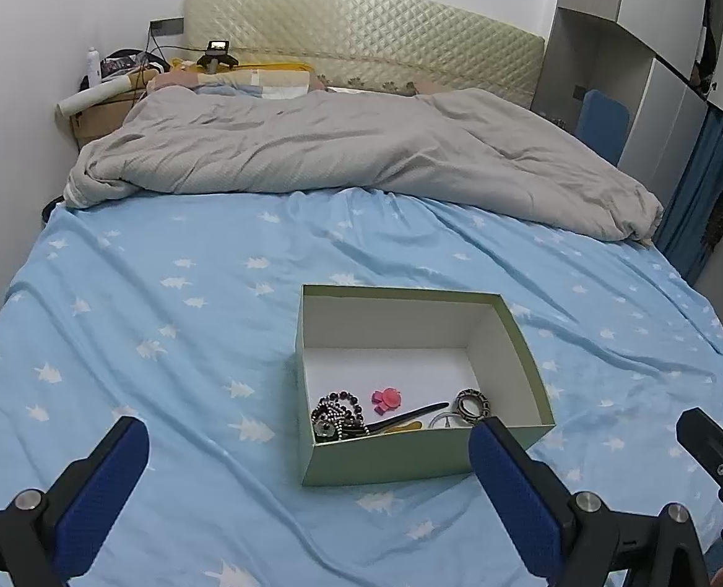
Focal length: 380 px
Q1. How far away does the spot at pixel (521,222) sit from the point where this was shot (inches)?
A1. I'd say 32.6 inches.

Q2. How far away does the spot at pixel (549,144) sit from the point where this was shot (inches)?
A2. I'd say 41.7 inches.

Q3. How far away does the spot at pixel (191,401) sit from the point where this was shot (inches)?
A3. I'd say 14.5 inches.

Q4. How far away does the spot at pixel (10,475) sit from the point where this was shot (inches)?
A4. I'd say 9.2 inches.

